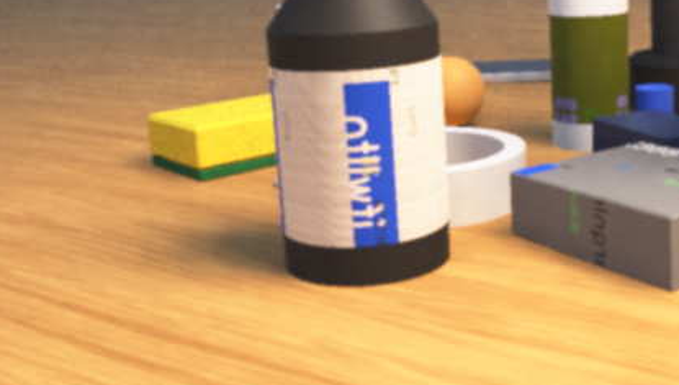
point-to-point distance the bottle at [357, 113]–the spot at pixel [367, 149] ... 1.3 cm
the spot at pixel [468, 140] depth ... 48.2 cm
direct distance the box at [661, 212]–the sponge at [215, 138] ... 26.3 cm
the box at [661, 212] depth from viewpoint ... 32.5 cm
